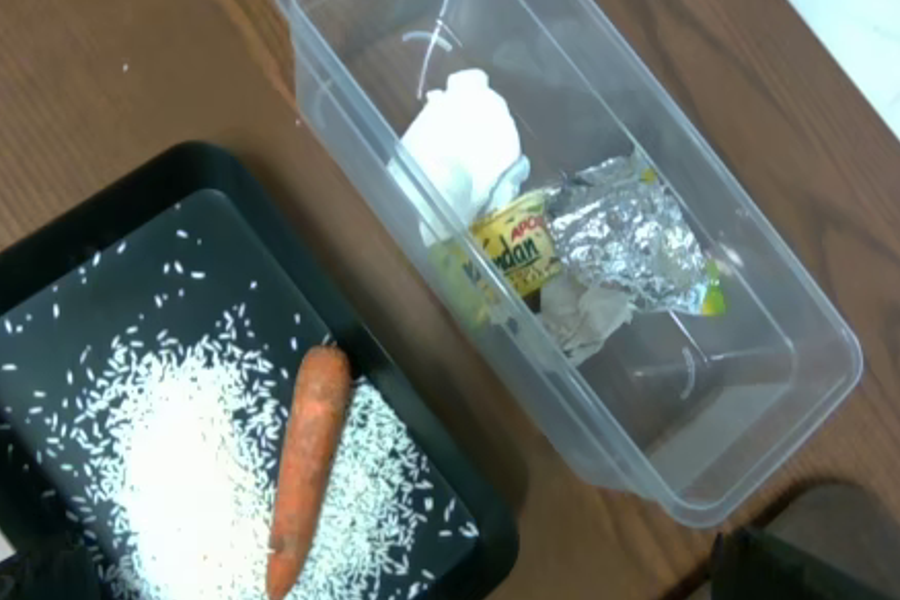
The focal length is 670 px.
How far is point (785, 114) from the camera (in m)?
0.456
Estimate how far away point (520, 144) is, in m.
0.413
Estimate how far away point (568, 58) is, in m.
0.353
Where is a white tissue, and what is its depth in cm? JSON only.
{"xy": [461, 136], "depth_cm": 37.7}
